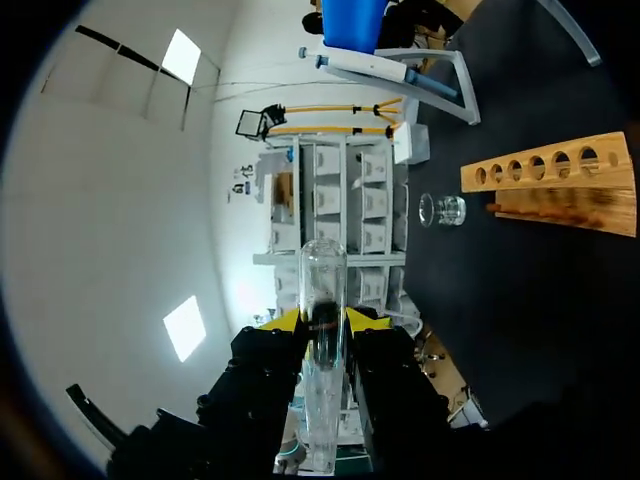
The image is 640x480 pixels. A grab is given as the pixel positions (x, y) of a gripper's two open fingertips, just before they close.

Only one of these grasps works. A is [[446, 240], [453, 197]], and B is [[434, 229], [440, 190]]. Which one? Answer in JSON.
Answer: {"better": "B", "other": "slips"}

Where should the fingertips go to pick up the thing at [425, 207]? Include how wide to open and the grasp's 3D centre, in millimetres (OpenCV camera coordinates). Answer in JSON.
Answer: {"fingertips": [[439, 189], [439, 231]], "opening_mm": 85, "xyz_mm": [228, -46, 371]}

